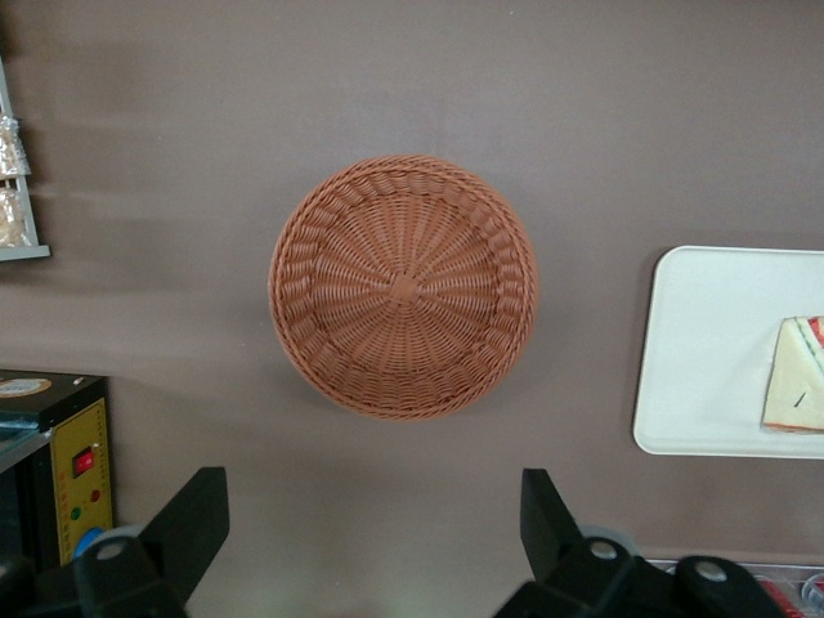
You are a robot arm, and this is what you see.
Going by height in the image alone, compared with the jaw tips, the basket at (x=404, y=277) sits higher.
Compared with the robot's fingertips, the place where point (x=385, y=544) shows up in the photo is lower.
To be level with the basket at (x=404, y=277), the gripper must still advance 43 cm.
